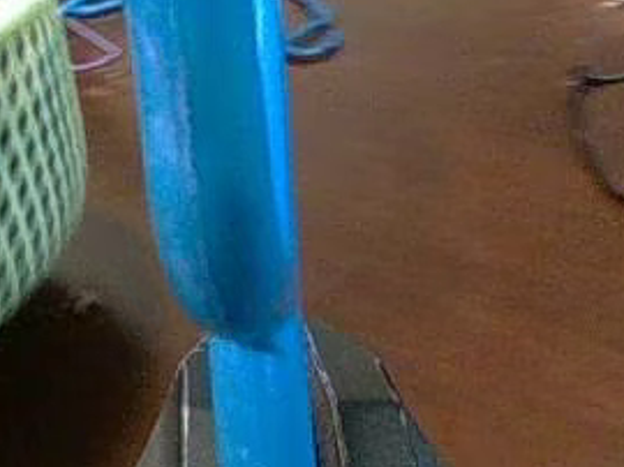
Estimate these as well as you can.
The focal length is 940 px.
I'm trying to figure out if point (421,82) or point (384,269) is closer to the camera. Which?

point (384,269)

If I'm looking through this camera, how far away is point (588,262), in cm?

30.5 cm

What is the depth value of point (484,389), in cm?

26.8 cm

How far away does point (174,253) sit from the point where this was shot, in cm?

5.6 cm

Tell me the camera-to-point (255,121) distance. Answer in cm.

5.4 cm

